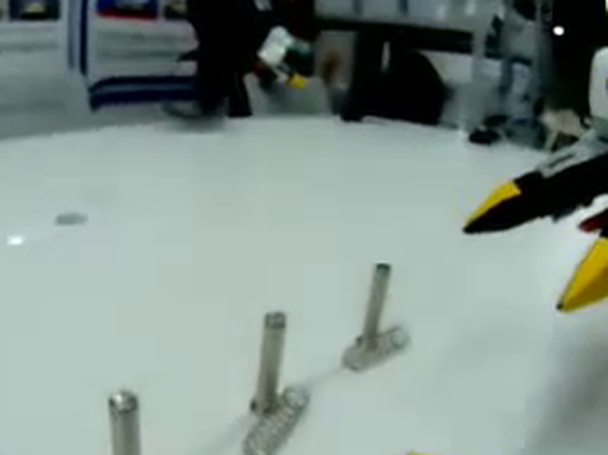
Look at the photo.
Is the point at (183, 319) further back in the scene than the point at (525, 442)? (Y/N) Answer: Y
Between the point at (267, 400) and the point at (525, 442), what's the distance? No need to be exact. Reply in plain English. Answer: Estimated: 15 centimetres.
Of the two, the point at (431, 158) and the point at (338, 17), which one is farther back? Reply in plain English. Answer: That's the point at (338, 17).
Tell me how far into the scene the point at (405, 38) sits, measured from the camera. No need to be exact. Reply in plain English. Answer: About 274 centimetres from the camera.
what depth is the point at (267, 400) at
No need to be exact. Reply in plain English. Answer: Roughly 24 centimetres from the viewpoint.
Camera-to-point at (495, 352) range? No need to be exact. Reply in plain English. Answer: 33 centimetres.
